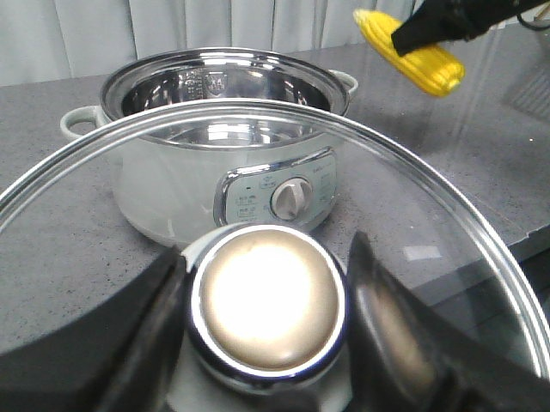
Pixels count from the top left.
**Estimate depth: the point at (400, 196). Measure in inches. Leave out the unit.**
20

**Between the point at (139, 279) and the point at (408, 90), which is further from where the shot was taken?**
point at (408, 90)

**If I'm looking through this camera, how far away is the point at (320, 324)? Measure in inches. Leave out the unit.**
4

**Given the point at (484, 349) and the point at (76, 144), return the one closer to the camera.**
point at (484, 349)

